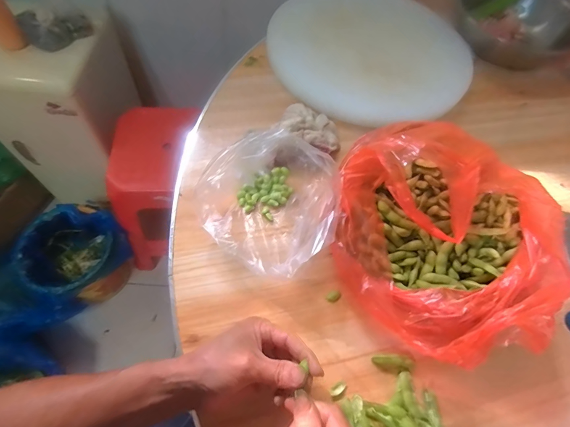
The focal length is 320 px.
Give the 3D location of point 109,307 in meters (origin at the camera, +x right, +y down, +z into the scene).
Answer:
(-0.579, 0.311, 1.056)

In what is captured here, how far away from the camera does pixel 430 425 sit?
387 millimetres

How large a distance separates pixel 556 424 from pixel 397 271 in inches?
9.66

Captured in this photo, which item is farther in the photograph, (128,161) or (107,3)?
(107,3)

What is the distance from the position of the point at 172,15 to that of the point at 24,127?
2.085ft

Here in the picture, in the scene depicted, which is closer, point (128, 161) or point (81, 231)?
point (128, 161)

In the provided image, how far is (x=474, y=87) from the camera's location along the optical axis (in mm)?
677

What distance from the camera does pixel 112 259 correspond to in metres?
0.90

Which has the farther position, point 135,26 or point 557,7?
point 135,26

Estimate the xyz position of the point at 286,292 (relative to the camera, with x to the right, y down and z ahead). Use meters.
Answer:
(0.002, 0.106, 0.441)

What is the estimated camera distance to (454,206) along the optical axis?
0.41 m

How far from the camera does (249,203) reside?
490mm

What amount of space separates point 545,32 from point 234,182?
78.6 centimetres

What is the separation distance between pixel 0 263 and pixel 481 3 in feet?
4.69

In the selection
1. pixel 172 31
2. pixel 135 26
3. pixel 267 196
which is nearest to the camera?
pixel 267 196

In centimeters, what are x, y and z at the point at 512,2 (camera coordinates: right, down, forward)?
(53.4, -49.8, 76.8)

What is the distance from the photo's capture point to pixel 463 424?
397 mm

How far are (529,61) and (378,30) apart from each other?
0.33m

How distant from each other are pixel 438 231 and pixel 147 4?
1.14m

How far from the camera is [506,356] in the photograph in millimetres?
444

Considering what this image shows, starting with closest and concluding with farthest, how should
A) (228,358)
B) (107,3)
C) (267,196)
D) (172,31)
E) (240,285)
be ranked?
(228,358), (240,285), (267,196), (107,3), (172,31)

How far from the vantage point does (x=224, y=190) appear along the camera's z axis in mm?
445

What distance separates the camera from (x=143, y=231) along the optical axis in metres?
0.89
